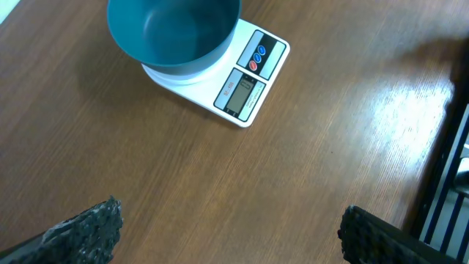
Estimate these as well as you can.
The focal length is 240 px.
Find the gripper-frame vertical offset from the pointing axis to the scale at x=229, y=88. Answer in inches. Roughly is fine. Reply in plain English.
The gripper should go 1 inch down.
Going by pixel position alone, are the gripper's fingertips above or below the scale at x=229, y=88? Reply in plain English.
The gripper's fingertips appear below the scale at x=229, y=88 in the picture.
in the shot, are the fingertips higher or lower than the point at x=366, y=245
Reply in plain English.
In the shot, the fingertips appear higher than the point at x=366, y=245.
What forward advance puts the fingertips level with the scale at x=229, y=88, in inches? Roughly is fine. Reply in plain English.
11 inches or so.
